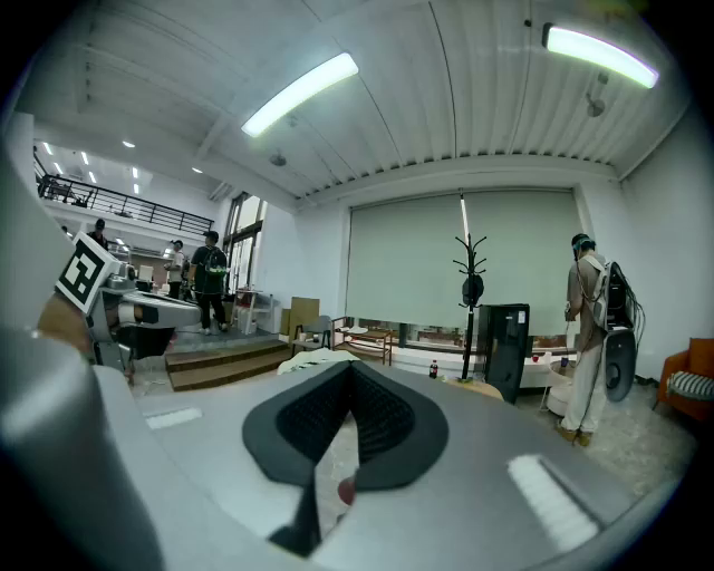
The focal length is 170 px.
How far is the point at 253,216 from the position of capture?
4.31 meters

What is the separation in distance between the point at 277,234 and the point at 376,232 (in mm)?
2058

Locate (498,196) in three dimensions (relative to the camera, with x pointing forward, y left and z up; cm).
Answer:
(163.7, -180.3, 99.8)

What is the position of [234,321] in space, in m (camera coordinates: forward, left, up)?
(2.773, 2.288, -0.875)

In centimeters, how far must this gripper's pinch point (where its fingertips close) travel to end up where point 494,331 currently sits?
164.0

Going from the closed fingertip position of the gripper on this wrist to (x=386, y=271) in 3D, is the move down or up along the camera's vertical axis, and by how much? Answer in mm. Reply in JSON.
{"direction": "up", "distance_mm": 113}

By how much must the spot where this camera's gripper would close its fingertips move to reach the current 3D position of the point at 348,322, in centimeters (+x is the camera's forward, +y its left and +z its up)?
(244.3, 9.1, -67.0)

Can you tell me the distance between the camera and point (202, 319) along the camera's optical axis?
1.93 metres

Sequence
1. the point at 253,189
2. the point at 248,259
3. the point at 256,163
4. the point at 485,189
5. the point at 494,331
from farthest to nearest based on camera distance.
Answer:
the point at 248,259 → the point at 253,189 → the point at 256,163 → the point at 485,189 → the point at 494,331

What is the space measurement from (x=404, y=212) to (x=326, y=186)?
1.31 m

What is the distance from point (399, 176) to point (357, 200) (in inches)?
28.99

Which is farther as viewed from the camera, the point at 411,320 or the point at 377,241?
the point at 377,241

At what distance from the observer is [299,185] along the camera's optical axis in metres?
2.48

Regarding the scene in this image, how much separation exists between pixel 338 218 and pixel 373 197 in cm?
60.3

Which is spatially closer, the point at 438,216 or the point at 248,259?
the point at 438,216

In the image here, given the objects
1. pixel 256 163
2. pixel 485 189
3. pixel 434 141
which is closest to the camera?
pixel 434 141

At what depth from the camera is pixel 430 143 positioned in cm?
155.0

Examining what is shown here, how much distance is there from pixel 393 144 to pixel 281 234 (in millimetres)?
2503

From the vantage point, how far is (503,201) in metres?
1.60

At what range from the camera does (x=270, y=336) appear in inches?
102.03

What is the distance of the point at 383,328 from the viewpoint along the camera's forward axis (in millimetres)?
2347

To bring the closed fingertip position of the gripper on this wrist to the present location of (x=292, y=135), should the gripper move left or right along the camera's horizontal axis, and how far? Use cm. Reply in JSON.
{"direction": "left", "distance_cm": 68.8}

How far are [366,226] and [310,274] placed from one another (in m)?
1.15

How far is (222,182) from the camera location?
4.46 meters

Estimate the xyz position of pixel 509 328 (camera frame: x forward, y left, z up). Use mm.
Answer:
(1096, -1296, -442)

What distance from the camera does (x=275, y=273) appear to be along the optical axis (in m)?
3.11

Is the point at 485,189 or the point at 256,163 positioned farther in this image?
the point at 256,163
